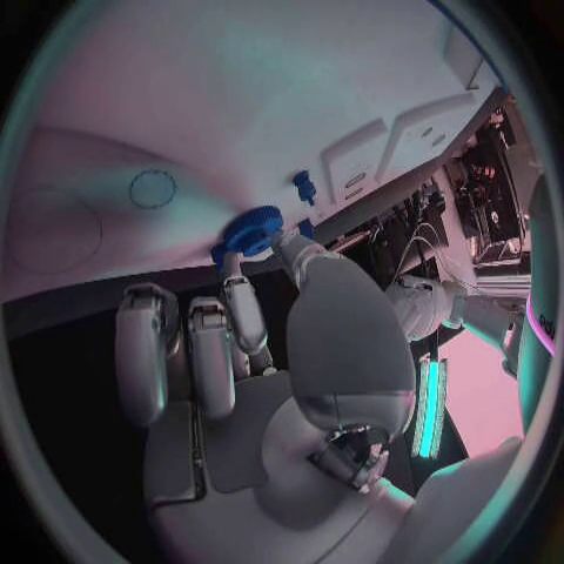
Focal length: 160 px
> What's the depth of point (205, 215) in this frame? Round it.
Approximately 10 cm.
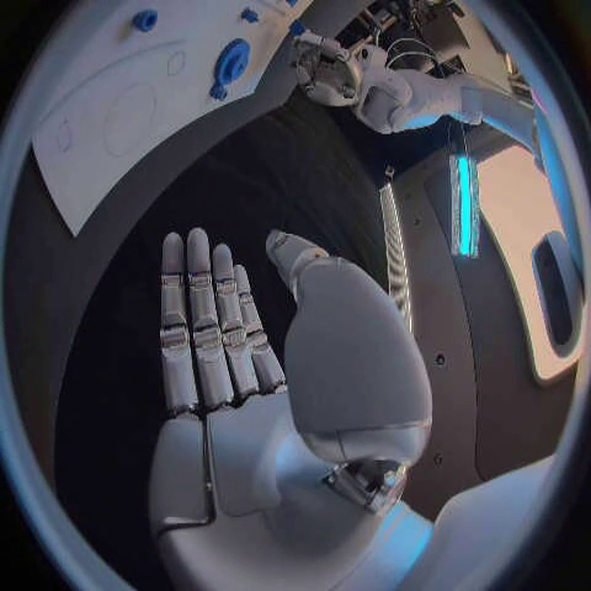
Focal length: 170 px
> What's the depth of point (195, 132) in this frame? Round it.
Approximately 20 cm.
